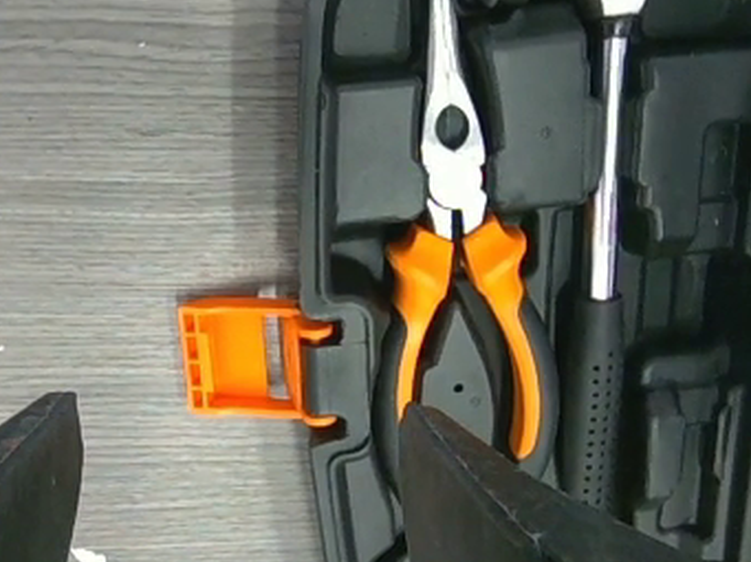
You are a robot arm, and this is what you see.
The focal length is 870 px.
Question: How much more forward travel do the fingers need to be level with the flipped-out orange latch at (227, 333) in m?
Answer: approx. 0.087 meters

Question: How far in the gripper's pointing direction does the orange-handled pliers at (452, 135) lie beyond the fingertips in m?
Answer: approx. 0.113 meters

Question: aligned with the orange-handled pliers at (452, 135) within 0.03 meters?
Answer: no

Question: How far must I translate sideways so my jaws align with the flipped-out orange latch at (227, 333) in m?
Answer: 0.005 meters left

